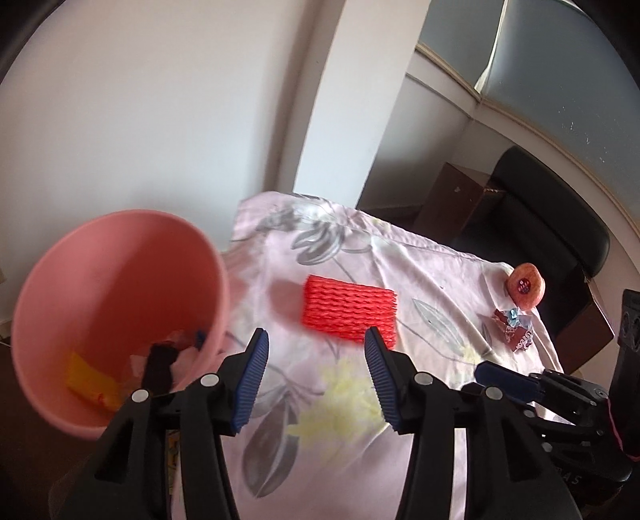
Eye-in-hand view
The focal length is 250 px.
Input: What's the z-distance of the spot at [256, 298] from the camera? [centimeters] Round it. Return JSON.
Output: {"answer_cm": 21}
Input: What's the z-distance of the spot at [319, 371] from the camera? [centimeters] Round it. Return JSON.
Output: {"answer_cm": 19}
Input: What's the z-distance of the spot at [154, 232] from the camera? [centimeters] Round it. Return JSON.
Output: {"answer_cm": 22}
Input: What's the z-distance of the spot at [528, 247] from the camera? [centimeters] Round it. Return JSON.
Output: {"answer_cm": 86}
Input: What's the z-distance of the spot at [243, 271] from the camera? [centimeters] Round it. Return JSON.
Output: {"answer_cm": 23}
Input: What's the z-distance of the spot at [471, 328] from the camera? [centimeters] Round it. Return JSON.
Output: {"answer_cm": 26}
